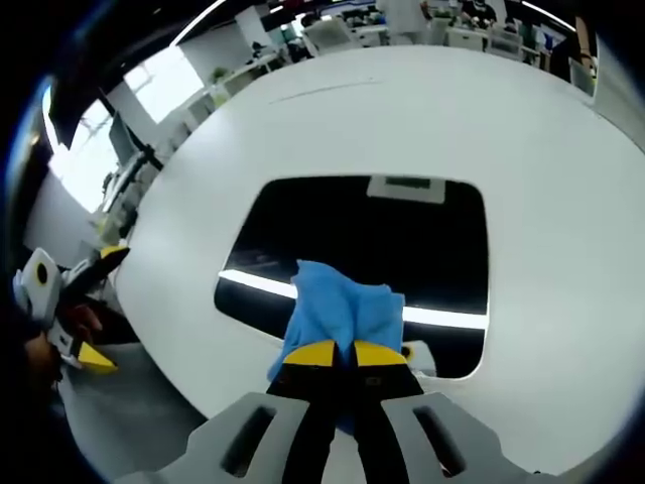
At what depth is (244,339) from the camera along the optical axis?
15.8cm

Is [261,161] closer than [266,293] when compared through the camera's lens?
No

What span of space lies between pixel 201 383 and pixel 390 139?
0.339 metres

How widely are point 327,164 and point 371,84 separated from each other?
277mm

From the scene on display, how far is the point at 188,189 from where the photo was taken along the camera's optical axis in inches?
13.32

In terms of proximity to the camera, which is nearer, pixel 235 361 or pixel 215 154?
pixel 235 361

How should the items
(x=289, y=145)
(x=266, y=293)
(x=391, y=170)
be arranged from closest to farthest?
(x=266, y=293) < (x=391, y=170) < (x=289, y=145)

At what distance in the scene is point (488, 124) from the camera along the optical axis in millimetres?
200

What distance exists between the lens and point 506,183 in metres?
0.154

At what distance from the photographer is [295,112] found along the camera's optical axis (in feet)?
1.138

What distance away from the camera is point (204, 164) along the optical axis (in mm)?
370

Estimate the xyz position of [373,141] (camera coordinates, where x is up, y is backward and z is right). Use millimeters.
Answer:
(128, -232, 48)

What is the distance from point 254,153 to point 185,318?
10.38 inches

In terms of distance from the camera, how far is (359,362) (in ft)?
0.284

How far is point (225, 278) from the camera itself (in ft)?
0.627

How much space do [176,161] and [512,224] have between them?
786 millimetres

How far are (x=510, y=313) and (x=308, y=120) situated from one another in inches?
14.55

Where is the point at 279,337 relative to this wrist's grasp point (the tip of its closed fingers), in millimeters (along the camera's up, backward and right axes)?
(-13, -19, -52)

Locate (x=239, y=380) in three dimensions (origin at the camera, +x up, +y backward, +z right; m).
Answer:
(-0.113, -0.140, -0.080)

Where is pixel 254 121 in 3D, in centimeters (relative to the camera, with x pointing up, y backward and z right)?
(28.6, -39.8, -18.1)

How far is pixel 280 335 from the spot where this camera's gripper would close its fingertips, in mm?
56

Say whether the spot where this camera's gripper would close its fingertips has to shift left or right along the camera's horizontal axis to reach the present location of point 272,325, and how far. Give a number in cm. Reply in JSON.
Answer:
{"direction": "left", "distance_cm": 5.9}

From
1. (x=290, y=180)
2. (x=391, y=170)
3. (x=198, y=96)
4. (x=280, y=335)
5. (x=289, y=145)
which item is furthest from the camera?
(x=198, y=96)

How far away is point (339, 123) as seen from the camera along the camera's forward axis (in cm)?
27.6

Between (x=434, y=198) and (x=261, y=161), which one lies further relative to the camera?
(x=261, y=161)

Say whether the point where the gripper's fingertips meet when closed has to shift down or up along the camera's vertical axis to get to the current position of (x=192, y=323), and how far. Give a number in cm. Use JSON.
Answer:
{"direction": "down", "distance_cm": 2.7}

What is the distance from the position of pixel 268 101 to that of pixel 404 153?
465 mm
